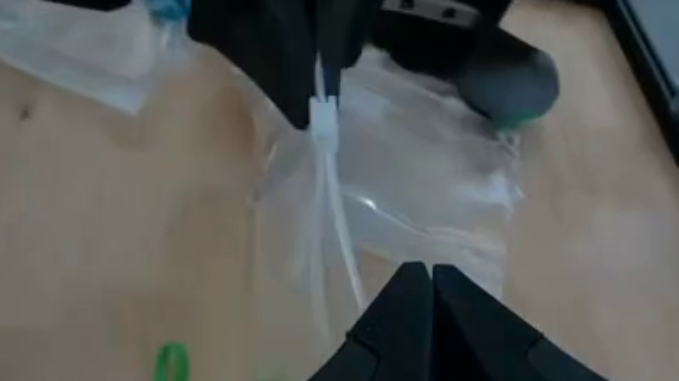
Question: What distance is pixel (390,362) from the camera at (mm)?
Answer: 67 millimeters

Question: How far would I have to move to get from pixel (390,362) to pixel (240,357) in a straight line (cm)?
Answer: 23.8 centimeters

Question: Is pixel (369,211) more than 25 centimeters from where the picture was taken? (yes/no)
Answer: yes

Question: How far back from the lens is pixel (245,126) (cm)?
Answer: 37.9 centimeters

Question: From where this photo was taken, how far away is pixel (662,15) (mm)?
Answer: 2128 millimeters

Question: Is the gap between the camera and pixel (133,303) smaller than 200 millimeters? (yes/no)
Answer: no

